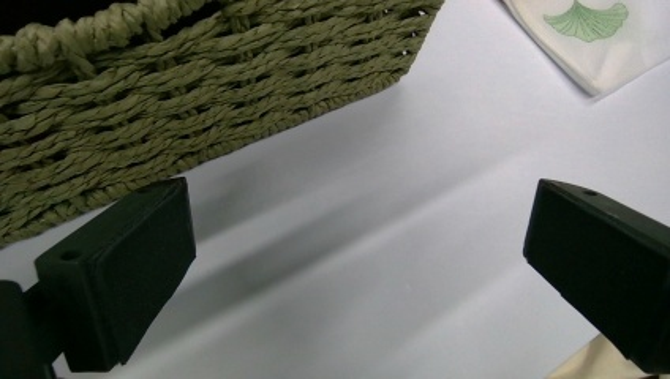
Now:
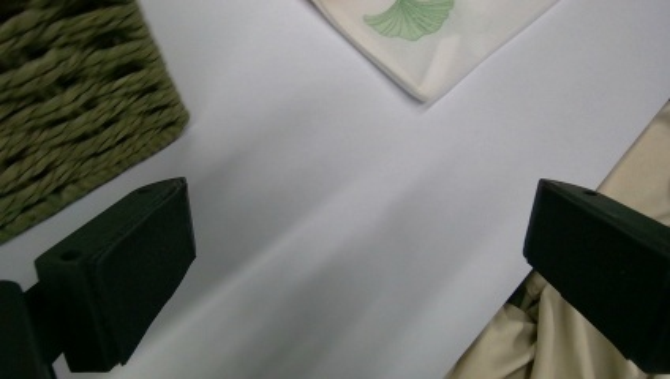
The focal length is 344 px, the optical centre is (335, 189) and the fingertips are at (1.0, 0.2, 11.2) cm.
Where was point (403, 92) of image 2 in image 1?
[575, 84]
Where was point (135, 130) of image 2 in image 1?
[380, 67]
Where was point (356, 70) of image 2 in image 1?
[535, 58]
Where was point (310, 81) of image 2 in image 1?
[495, 61]
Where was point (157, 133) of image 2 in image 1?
[387, 75]
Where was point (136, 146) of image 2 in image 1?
[374, 81]
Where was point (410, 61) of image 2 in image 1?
[584, 58]
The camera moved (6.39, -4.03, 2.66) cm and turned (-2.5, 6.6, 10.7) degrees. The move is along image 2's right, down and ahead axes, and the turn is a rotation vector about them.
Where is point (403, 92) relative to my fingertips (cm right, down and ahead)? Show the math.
Match in image 1: (575, 84)
Lens distortion: small
Without the rotation = (575, 84) rotated by (2.5, -6.6, -10.7) degrees = (501, 38)
Shift in x = 501 - 403 = 98 px
Pixels from centre = 501 - 335 = 166 px
Depth = (focal length * move right - pixels from centre * move ahead) / shift = (344 * 6.39 - 166 * 2.66) / 98 = (2198.16 - 441.56) / 98 = 1756.6 / 98 = 17.9 cm
Right of the camera = (x - centre x) * depth / focal length = (403 - 335) * 17.9 / 344 = 3.5 cm
Down from the camera = (y - centre y) * depth / focal length = (92 - 189) * 17.9 / 344 = -5.0 cm
From the fingertips = (right, down, depth) - fingertips = (3.5, -5.0, 17.9) - (1.0, 0.2, 11.2) = (2.5, -5.2, 6.7) cm
Between the fingers? no
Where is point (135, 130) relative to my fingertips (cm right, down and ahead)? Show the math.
Match in image 1: (380, 67)
Lens distortion: small
Without the rotation = (380, 67) rotated by (2.5, -6.6, -10.7) degrees = (316, 48)
Shift in x = 316 - 135 = 181 px
Pixels from centre = 316 - 335 = -19 px
Depth = (focal length * move right - pixels from centre * move ahead) / shift = (344 * 6.39 - (-19) * 2.66) / 181 = (2198.16 - (-50.54)) / 181 = 2248.7 / 181 = 12.4 cm
Right of the camera = (x - centre x) * depth / focal length = (135 - 335) * 12.4 / 344 = -7.2 cm
Down from the camera = (y - centre y) * depth / focal length = (130 - 189) * 12.4 / 344 = -2.1 cm
From the fingertips = (right, down, depth) - fingertips = (-7.2, -2.1, 12.4) - (1.0, 0.2, 11.2) = (-8.2, -2.3, 1.2) cm
Between the fingers? no
